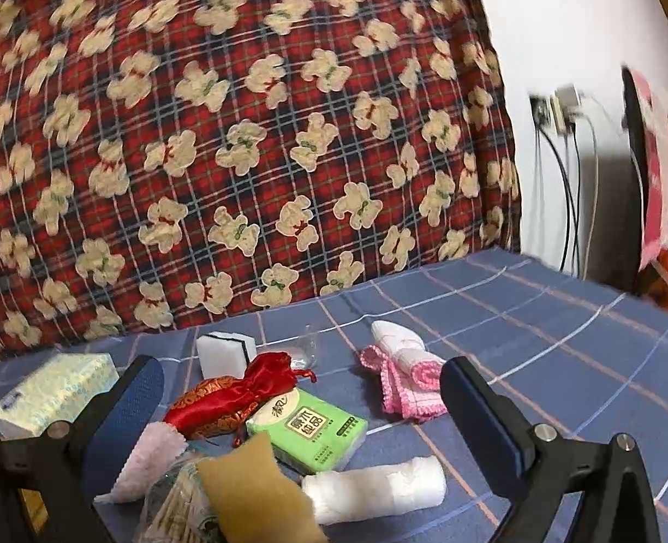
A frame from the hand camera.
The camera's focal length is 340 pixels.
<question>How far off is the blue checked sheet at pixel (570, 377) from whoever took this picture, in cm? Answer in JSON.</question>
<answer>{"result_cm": 23.3}</answer>
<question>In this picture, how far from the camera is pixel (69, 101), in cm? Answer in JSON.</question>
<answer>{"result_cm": 30.0}</answer>
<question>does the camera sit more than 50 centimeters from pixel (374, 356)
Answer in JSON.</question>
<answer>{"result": false}</answer>
